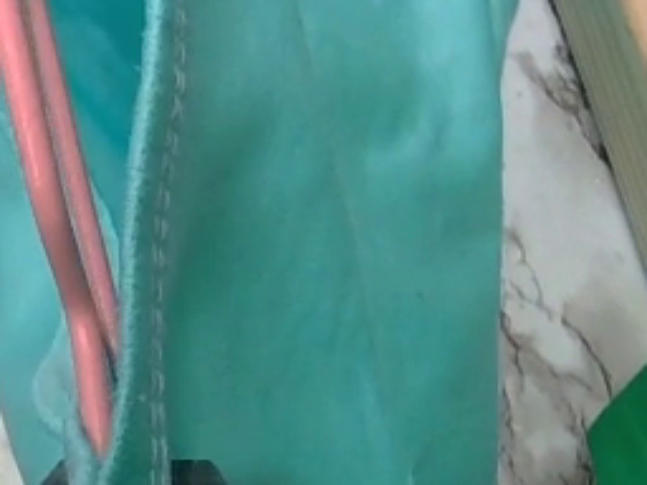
Between the surface at column 569, row 49 and the surface at column 393, row 210, the more distant from the lens is the surface at column 569, row 49.
The range from the camera to the surface at column 423, row 84 is 34.5 cm.
As far as I can tell, the surface at column 635, row 104 is 34.9 cm from the camera.
The estimated depth of the surface at column 390, row 39 from the camera is 34.2 cm.
The surface at column 607, row 266 sits 37.1 cm from the camera.
In camera coordinates, the surface at column 451, row 392 has a depth of 32.6 cm.
